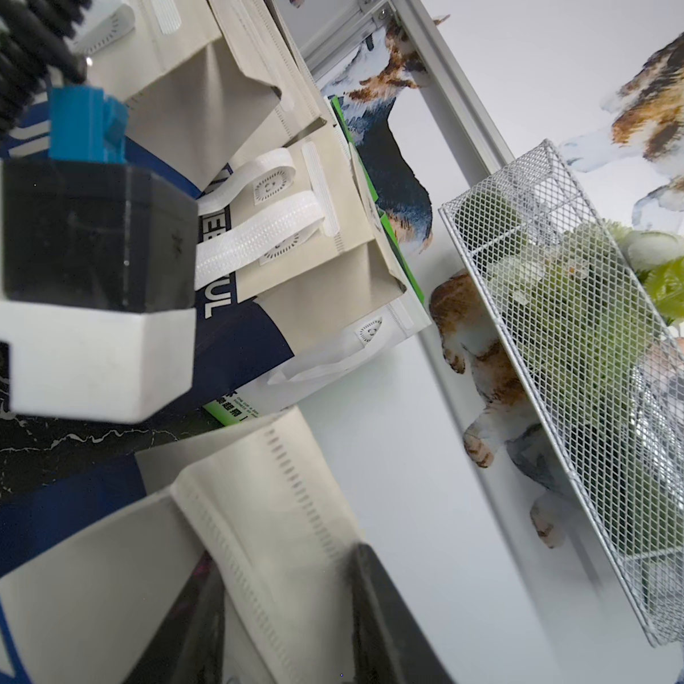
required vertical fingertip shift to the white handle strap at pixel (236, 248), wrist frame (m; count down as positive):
-0.034
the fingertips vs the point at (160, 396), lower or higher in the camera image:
lower
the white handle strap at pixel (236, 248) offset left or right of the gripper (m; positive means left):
0.035
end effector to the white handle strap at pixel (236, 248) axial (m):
0.169
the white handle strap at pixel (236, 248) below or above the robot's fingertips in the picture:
above
